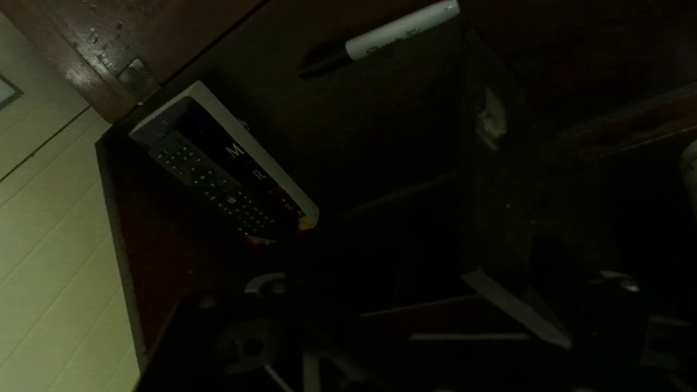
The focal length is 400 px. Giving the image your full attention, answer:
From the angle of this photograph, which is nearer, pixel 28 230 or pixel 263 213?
pixel 263 213

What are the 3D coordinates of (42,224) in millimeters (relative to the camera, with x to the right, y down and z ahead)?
(-577, 47, 745)

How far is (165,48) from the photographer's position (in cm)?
36.8

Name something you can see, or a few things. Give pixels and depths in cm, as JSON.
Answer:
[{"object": "black remote", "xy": [212, 179], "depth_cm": 40.3}, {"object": "black cap", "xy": [326, 62], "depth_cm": 32.6}, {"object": "dark thick book", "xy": [256, 146], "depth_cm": 41.5}]

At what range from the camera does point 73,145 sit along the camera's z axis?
838 millimetres

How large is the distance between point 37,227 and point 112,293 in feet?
0.603

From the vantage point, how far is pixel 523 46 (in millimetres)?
305

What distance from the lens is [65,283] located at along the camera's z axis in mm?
747

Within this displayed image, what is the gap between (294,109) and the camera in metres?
0.387

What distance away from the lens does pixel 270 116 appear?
40.1 cm

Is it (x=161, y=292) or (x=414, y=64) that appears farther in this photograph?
(x=161, y=292)

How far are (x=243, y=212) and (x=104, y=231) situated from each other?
0.571 m

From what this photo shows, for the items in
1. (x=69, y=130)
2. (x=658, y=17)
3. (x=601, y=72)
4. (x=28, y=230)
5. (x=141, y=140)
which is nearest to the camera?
(x=658, y=17)

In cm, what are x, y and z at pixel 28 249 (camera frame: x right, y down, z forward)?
(-57.9, 8.9, 71.6)

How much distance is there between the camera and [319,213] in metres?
0.468

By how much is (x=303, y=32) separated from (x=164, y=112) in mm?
158

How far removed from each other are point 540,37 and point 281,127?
0.797 ft

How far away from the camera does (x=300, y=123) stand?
39.8 centimetres
